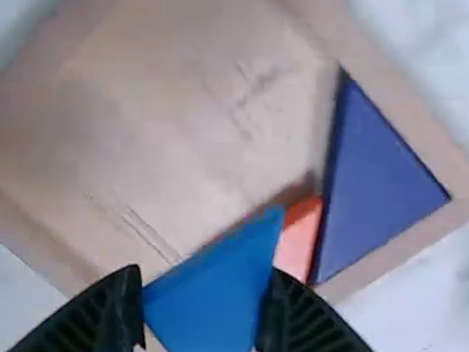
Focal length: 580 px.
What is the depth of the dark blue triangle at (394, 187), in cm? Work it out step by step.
Actual span ≈ 3.5 cm
Edge pixels: (324, 178), (449, 195)
Span in the image = √((449 − 324)² + (195 − 178)²) = 126 px
Distance from the camera = focal length × actual span ÷ span in the image = 580 × 3.5 ÷ 126 = 16.1 cm
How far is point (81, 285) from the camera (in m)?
0.192
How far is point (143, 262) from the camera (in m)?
0.189
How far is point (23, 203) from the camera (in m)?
0.179
